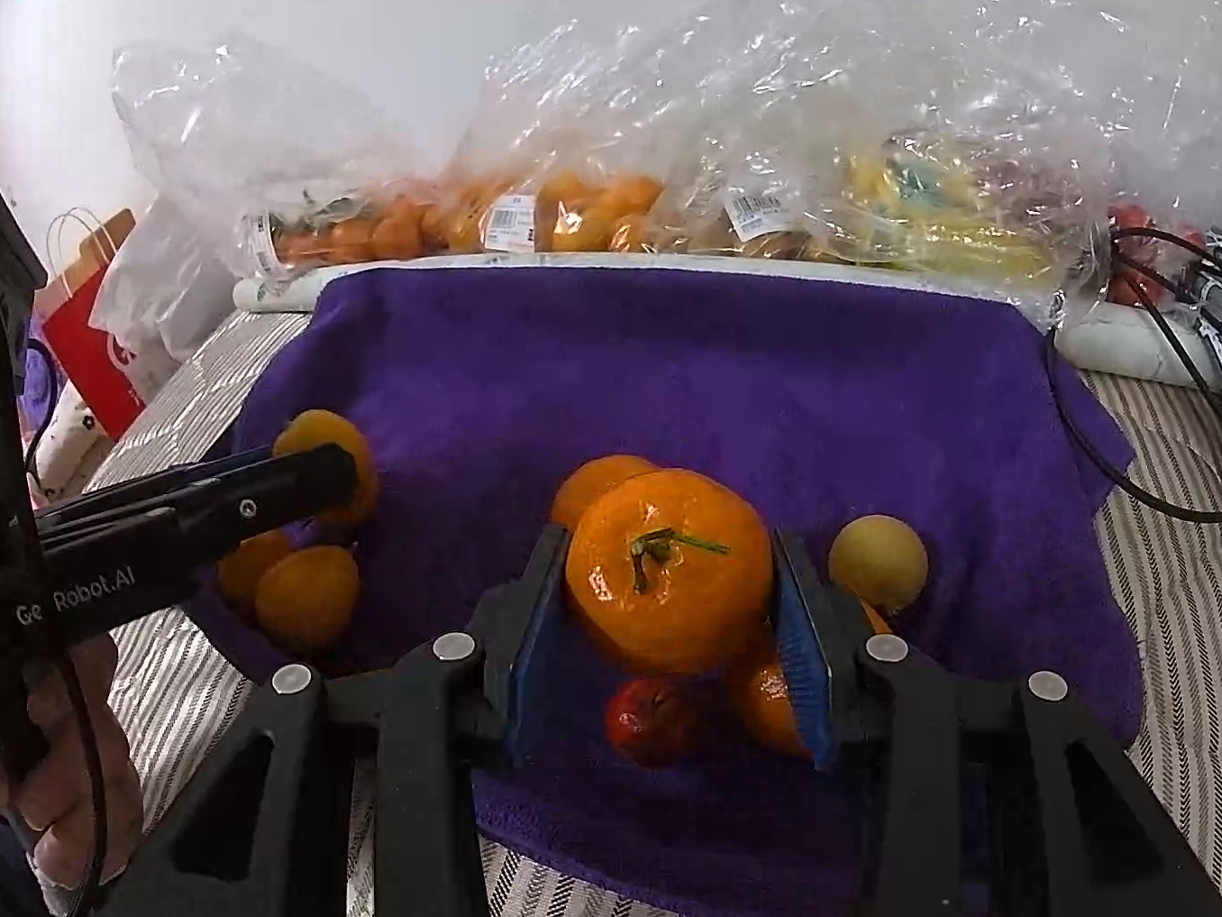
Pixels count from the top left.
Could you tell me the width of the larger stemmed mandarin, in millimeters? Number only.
40

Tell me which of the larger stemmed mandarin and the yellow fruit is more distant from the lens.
yellow fruit

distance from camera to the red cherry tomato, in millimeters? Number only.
113

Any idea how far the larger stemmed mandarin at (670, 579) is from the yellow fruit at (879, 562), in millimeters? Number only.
63

